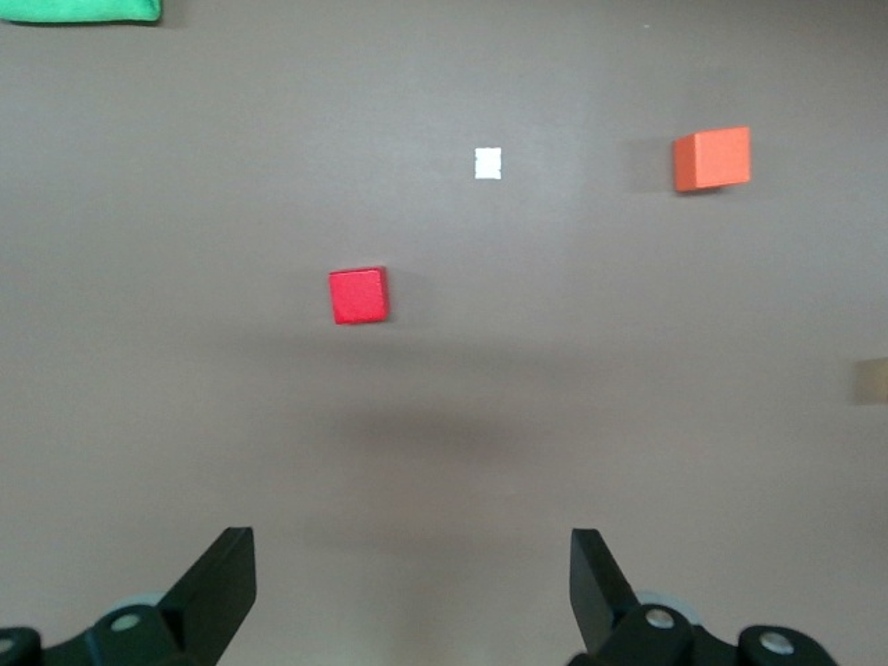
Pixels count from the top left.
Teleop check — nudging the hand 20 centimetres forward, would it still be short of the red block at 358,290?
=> Yes
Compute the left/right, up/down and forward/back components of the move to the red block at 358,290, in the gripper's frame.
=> 0.075 metres to the left, then 0.077 metres up, then 0.352 metres forward
